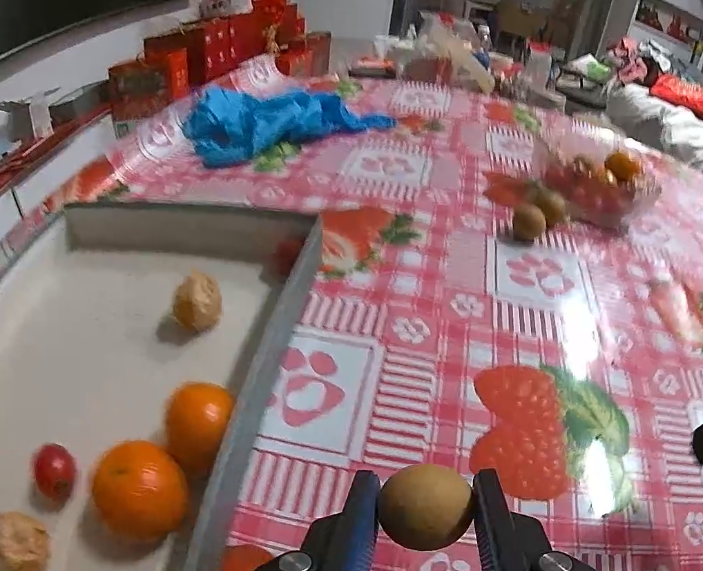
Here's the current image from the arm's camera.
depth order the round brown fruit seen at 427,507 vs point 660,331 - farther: point 660,331
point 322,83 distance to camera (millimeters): 601
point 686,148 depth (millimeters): 1241
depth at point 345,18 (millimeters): 3888
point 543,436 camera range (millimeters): 173
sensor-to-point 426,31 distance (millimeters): 819
